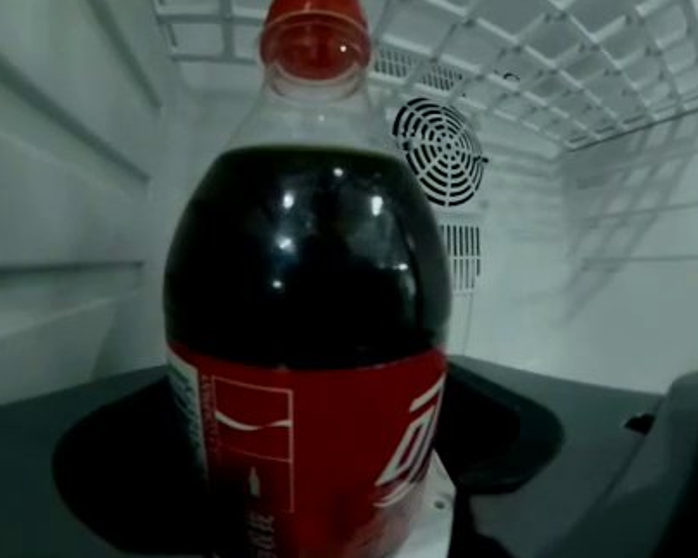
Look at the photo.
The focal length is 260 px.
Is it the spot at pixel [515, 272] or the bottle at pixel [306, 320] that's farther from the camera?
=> the spot at pixel [515, 272]
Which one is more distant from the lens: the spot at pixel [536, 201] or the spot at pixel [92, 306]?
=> the spot at pixel [536, 201]
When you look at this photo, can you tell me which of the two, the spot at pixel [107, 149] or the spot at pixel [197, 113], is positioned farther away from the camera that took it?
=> the spot at pixel [197, 113]
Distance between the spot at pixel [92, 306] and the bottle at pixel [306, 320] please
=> 74 mm
